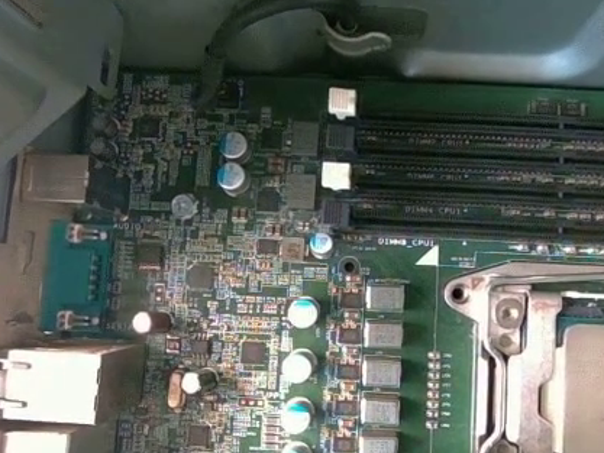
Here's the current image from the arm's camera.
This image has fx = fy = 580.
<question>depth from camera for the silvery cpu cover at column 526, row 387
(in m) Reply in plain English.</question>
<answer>The silvery cpu cover at column 526, row 387 is at a depth of 0.151 m.</answer>
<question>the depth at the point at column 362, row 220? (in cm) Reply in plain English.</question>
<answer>Relative to the camera, the point at column 362, row 220 sits at a depth of 16.4 cm.</answer>
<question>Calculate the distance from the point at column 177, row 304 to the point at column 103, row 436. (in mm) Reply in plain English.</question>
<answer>A string stretched from the point at column 177, row 304 to the point at column 103, row 436 would measure 40 mm.</answer>
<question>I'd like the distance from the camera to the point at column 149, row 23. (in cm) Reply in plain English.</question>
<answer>Measured from the camera, the point at column 149, row 23 is 15.1 cm away.</answer>
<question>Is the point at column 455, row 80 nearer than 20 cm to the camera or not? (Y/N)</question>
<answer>Y</answer>
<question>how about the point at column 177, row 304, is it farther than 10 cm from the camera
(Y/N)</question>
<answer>Y</answer>
